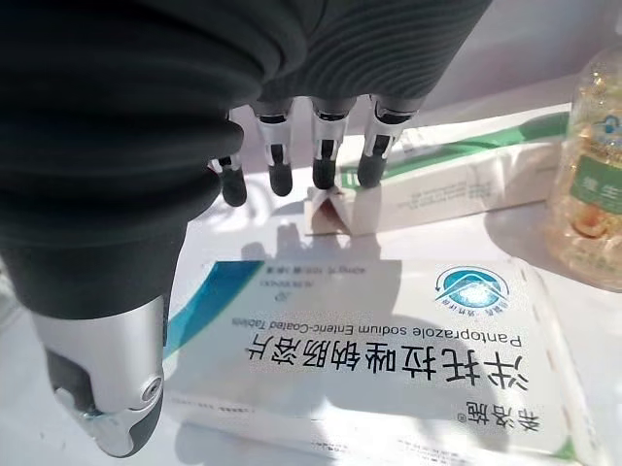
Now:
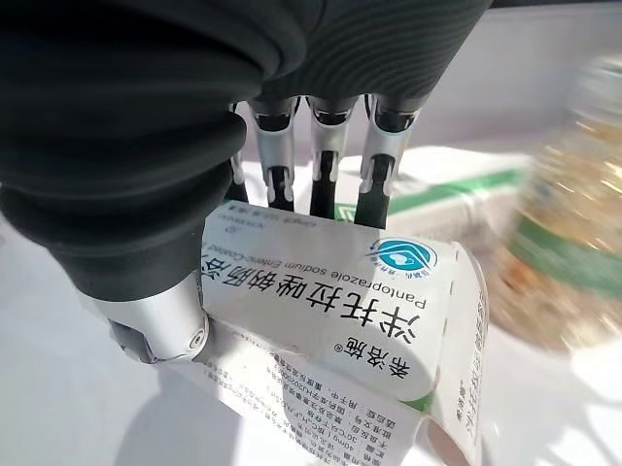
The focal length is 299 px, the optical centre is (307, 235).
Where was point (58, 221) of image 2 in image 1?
on the gripper
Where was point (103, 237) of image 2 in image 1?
on the gripper
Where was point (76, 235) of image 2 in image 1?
on the gripper
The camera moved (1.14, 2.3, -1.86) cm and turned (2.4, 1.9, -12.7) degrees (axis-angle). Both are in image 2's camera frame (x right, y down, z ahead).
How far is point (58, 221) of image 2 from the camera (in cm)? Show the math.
In image 1: it moves with the camera, so can't triangulate
Depth by eye ≈ 4.8 cm
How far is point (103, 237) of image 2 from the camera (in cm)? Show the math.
In image 1: it moves with the camera, so can't triangulate
Depth by eye ≈ 5.0 cm
